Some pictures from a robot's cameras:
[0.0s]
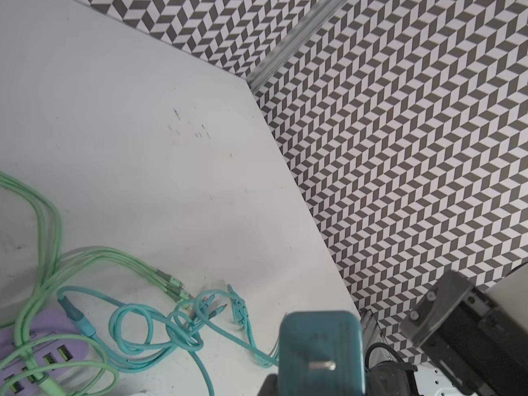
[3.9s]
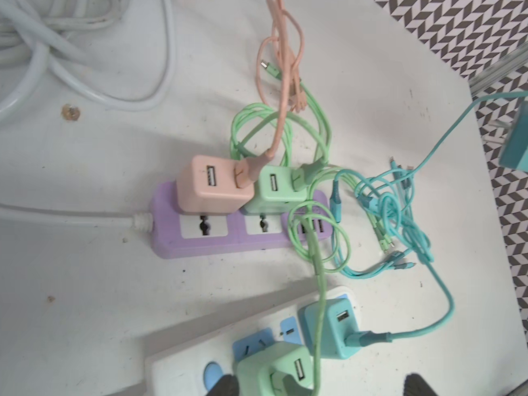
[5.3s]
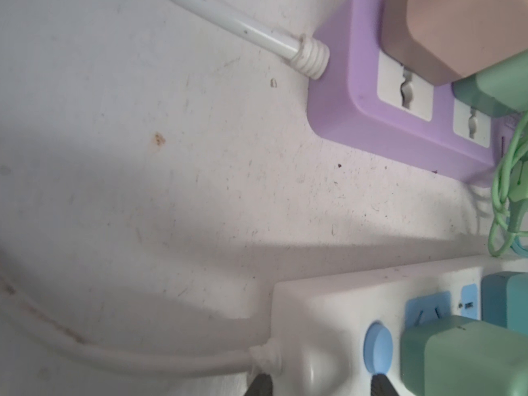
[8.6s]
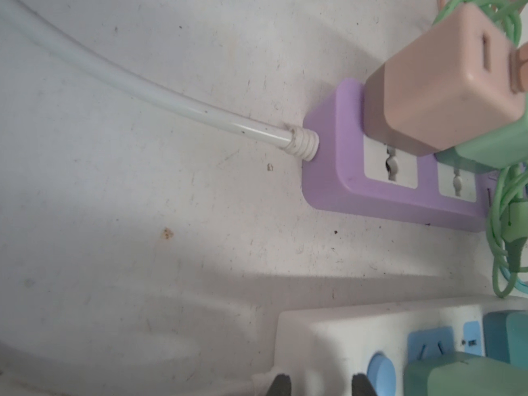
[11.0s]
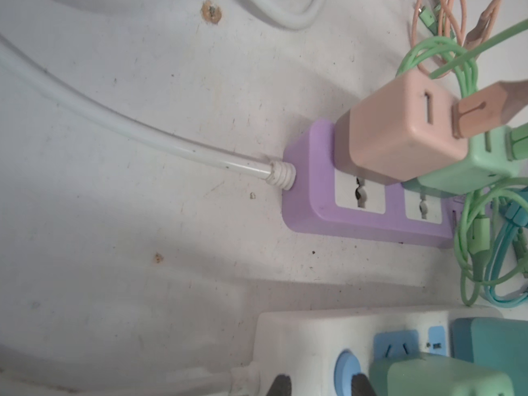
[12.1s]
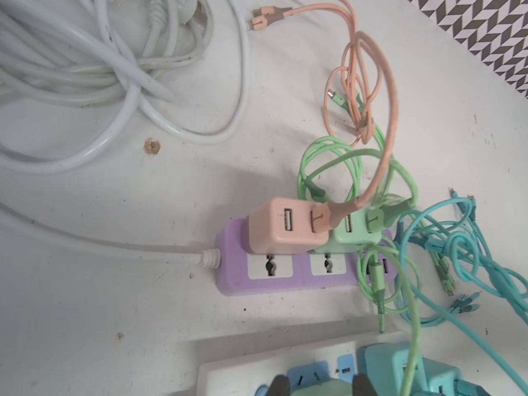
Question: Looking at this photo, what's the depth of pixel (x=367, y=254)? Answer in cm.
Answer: It's about 20.8cm away.

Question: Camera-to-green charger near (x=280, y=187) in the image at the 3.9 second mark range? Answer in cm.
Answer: It's 20.8cm away.

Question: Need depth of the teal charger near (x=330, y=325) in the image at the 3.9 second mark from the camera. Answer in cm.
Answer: Looks like 19.2cm.

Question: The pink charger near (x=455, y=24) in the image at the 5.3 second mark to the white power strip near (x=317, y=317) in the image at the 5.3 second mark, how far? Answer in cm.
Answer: Looks like 10.3cm.

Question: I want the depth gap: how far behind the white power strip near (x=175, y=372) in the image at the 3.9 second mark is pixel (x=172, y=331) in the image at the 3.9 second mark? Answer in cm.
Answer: 3.3cm, approximately.

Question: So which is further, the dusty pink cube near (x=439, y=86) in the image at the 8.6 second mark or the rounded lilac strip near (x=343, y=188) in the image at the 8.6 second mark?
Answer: Looks like the rounded lilac strip.

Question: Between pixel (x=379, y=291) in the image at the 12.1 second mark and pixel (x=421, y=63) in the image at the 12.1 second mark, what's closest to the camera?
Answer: The nearer one is pixel (x=379, y=291) in the image at the 12.1 second mark.

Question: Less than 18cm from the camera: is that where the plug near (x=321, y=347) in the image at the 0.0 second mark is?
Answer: yes

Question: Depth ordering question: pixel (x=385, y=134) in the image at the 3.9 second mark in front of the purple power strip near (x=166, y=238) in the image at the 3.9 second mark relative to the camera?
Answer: no

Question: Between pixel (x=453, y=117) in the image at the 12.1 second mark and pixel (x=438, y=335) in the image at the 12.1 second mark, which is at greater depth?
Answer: Pixel (x=453, y=117) in the image at the 12.1 second mark is more distant.

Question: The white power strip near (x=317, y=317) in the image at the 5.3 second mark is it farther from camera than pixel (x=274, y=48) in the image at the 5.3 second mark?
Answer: no

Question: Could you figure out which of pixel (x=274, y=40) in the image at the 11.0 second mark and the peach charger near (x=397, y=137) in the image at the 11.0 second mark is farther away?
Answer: I think pixel (x=274, y=40) in the image at the 11.0 second mark.

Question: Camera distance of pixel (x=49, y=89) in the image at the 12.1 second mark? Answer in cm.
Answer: Roughly 20.8cm.

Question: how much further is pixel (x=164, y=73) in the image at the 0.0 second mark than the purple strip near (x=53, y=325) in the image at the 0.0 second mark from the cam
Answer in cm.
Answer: About 33.2cm further away.

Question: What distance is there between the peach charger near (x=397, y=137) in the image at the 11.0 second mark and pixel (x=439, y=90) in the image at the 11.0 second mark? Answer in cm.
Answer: That's roughly 2.7cm.

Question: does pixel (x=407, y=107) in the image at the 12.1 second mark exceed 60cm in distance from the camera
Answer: no

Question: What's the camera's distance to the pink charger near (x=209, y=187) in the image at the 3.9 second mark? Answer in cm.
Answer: The camera is 18.2cm from the pink charger near (x=209, y=187) in the image at the 3.9 second mark.

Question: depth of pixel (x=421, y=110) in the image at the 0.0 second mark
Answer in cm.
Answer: Its depth is about 63.5cm.

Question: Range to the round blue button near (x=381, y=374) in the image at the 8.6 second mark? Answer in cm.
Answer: The depth is 9.1cm.

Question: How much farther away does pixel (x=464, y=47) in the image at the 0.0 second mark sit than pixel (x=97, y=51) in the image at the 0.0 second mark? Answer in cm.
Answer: 8.8cm, approximately.

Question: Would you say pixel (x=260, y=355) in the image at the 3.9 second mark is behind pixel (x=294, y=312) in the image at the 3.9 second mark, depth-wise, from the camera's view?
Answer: no

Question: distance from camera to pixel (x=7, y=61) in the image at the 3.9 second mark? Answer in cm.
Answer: Roughly 22.7cm.

